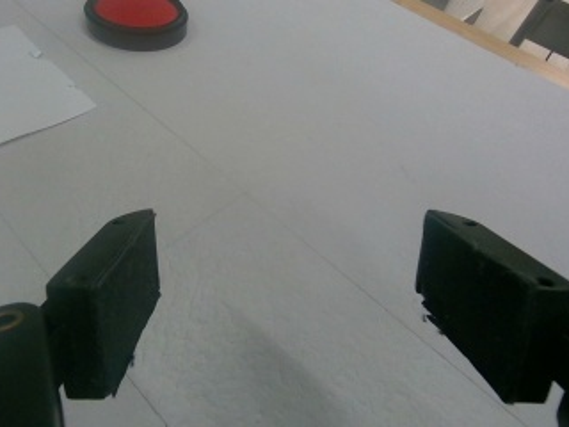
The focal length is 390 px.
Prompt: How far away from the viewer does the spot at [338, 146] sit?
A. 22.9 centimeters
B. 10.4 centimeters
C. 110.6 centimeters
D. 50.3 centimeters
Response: A.

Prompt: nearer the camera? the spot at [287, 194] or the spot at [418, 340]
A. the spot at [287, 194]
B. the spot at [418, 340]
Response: B.

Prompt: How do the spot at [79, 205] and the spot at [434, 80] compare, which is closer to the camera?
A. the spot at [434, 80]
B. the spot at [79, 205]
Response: B.

